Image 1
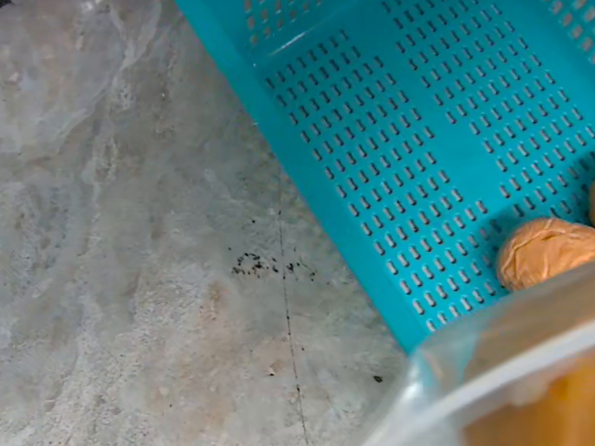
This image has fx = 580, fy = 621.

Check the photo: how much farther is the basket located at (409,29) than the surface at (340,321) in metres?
0.066

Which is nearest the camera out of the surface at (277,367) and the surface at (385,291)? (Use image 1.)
surface at (385,291)

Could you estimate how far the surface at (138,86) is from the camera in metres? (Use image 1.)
0.440

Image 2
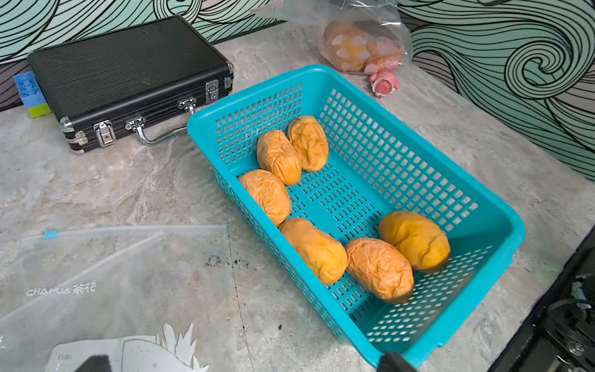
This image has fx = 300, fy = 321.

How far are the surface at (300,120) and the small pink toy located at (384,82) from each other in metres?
0.258

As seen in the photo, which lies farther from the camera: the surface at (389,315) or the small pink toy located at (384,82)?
small pink toy located at (384,82)

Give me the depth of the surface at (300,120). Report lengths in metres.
0.495

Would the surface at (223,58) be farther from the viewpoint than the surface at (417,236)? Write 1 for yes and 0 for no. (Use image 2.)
1

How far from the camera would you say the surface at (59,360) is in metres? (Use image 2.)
0.281

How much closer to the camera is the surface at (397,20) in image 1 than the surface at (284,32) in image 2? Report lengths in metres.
0.297

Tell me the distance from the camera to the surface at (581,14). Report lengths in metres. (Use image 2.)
0.620

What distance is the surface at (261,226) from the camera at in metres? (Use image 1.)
0.411

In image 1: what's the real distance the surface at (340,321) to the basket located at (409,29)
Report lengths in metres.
0.206

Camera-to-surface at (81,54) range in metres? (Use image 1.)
0.446

